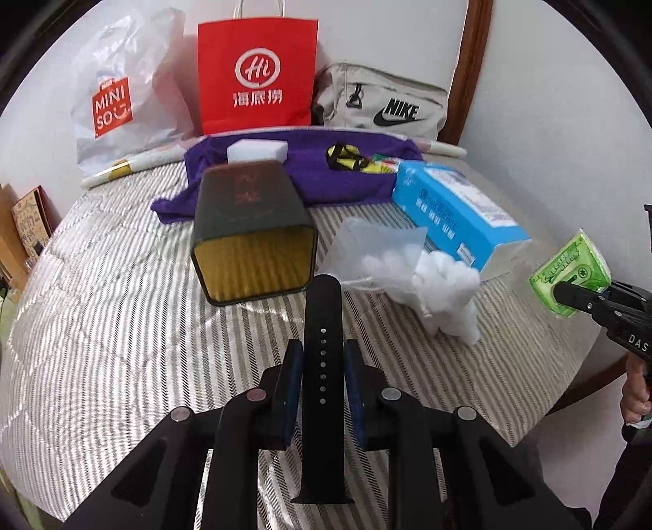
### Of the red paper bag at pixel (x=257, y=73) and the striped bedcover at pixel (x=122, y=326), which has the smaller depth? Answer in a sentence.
Measured from the camera, the closer of the red paper bag at pixel (x=257, y=73) and the striped bedcover at pixel (x=122, y=326) is the striped bedcover.

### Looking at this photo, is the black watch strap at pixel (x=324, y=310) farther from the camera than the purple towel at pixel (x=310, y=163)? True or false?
false

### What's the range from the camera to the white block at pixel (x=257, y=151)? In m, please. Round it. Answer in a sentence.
The range from the camera to the white block at pixel (x=257, y=151) is 0.31 m.

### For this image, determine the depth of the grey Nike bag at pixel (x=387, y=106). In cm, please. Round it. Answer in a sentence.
The depth of the grey Nike bag at pixel (x=387, y=106) is 43 cm.

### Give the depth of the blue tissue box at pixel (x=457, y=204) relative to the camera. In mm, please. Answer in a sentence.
Along the camera's viewing axis, the blue tissue box at pixel (x=457, y=204) is 208 mm out.

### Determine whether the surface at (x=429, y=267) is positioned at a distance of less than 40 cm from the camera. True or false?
true

